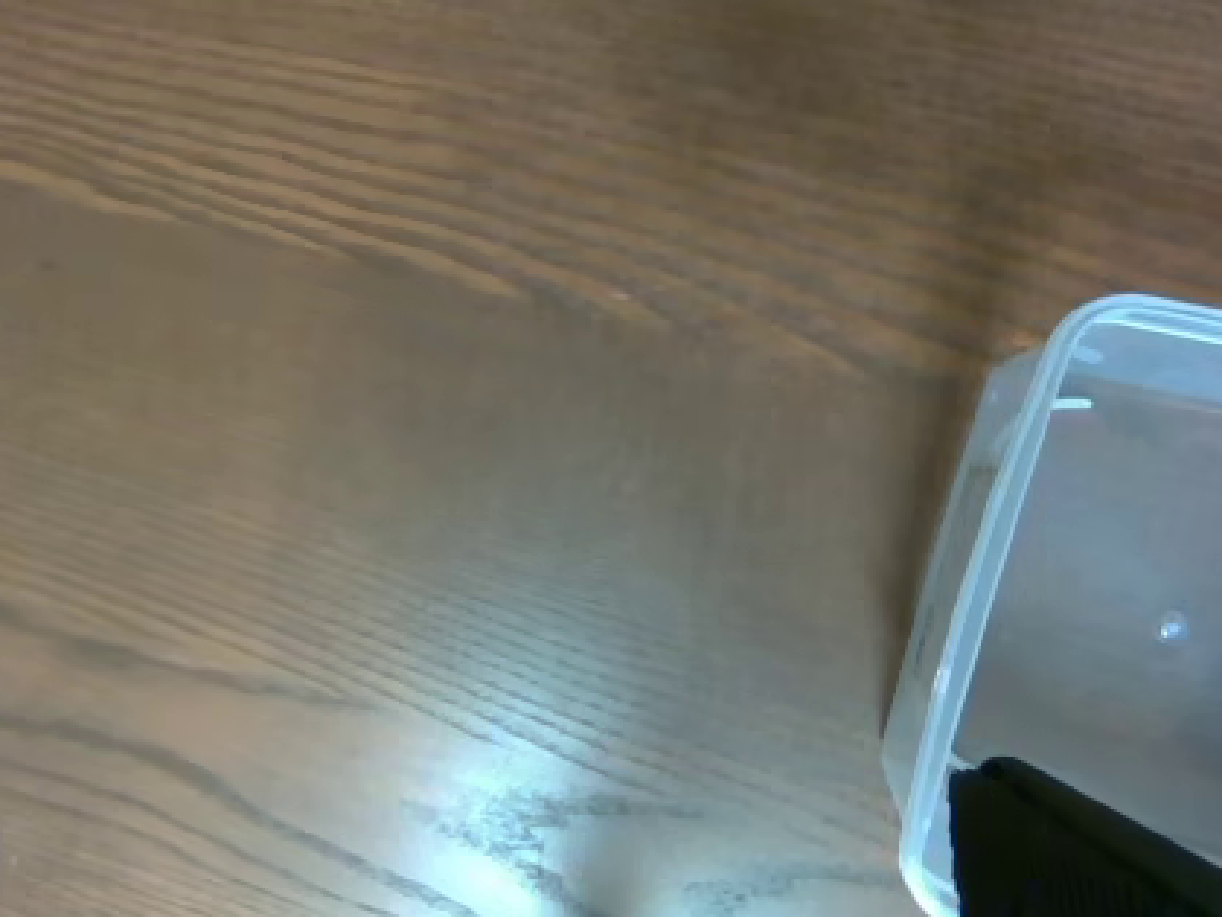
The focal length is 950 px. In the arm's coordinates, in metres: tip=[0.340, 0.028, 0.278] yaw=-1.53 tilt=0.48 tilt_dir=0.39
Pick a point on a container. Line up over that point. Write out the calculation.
Container: pixel (1179, 528)
Where the gripper would land: (622, 549)
Offset right in the image ≈ 0.202 m
Offset up in the image ≈ 0.013 m
Image right, in the arm's axes = (cos(yaw), sin(yaw)) = (cos(-1.53), sin(-1.53)) = (0.041, -0.999)
Image up, in the arm's axes = (-sin(yaw), cos(yaw)) = (0.999, 0.041)
Move = offset right × image right + offset up × image up = 0.202 × (0.041, -0.999) + 0.013 × (0.999, 0.041) = (0.021, -0.201) m
Goal = tip + move = (0.340, 0.028) + (0.021, -0.201) = (0.361, -0.173) m
Distance to move = √(0.021² + (-0.201)²) = 0.202 m
Lined up to begin with (within 0.02 m)? 0.202 ≥ 0.02, so no
